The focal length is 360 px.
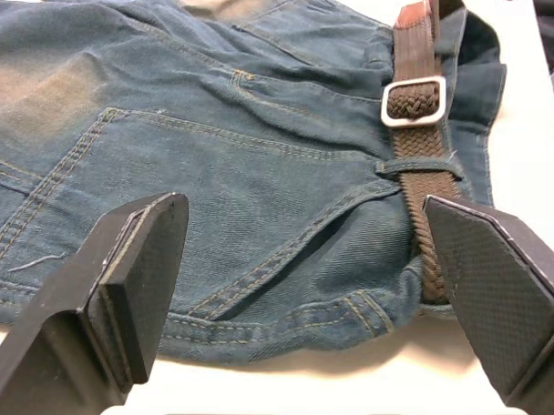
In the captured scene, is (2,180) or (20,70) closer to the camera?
(2,180)

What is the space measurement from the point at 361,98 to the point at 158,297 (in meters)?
0.251

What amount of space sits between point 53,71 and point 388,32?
30.8 centimetres

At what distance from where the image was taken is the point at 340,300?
172 mm

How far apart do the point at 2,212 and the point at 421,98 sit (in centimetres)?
27.8

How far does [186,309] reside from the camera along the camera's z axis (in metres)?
0.176

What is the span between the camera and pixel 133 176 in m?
0.240

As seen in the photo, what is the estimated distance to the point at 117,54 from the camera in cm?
31.7

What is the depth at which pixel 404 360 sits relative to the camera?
17.2 centimetres

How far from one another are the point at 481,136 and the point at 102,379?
0.988ft

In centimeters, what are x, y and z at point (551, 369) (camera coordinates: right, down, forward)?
(4.9, 2.9, 6.3)

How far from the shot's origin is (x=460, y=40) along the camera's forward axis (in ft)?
0.924

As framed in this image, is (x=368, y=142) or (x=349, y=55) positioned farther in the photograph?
(x=349, y=55)

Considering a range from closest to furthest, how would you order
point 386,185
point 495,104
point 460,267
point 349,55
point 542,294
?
point 542,294 < point 460,267 < point 386,185 < point 495,104 < point 349,55

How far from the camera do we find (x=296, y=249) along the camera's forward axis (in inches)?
7.77

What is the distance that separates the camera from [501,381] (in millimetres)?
73

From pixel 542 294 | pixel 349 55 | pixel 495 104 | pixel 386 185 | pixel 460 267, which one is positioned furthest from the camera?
pixel 349 55

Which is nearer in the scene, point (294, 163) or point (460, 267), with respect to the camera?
point (460, 267)

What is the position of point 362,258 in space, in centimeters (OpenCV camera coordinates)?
(4.4, 2.6, 18.5)

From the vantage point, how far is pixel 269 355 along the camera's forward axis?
0.542 ft

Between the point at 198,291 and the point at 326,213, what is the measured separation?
85 mm

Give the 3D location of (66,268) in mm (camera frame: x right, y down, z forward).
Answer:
(-38, 11, 64)

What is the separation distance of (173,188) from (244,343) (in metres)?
0.113
